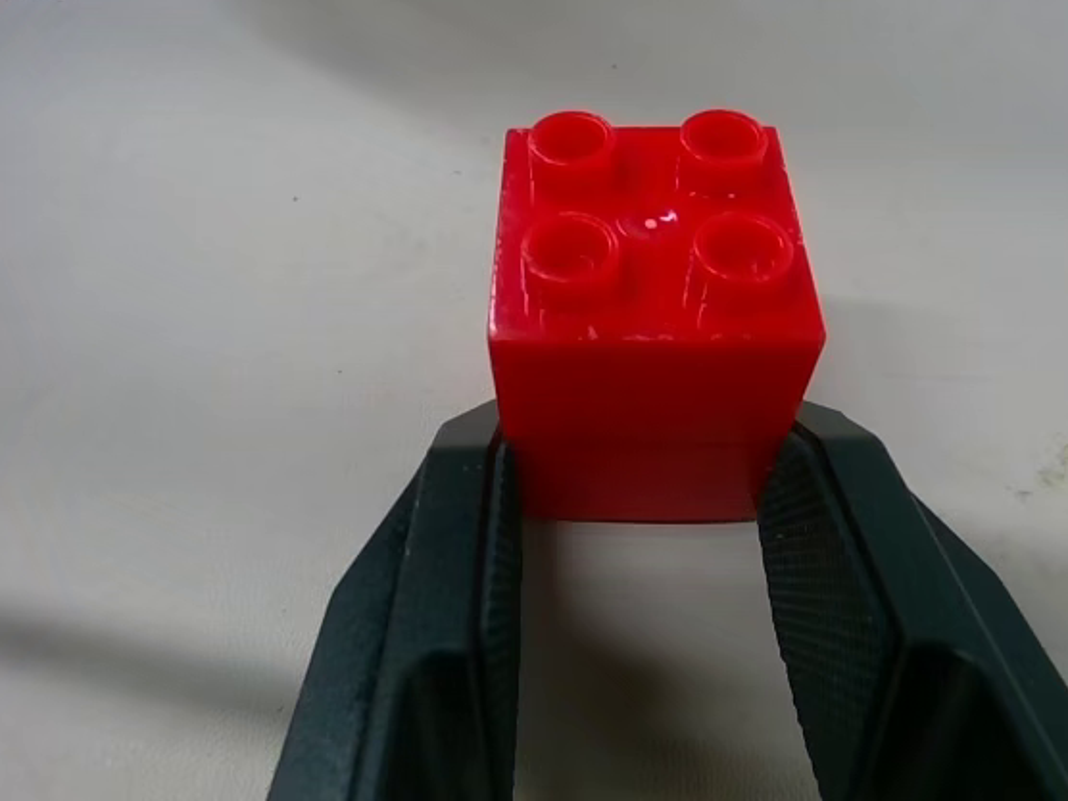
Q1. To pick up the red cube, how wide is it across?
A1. Around 0.030 m

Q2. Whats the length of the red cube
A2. Around 0.046 m

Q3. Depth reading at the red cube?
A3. Around 0.070 m

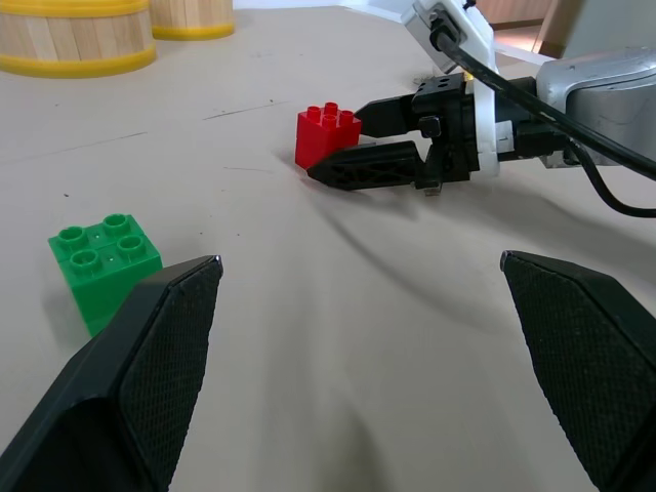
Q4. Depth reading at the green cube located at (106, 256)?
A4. Around 0.152 m

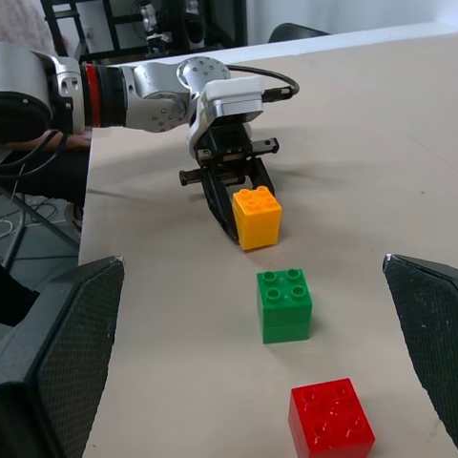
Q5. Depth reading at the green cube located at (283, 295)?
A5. Around 0.232 m

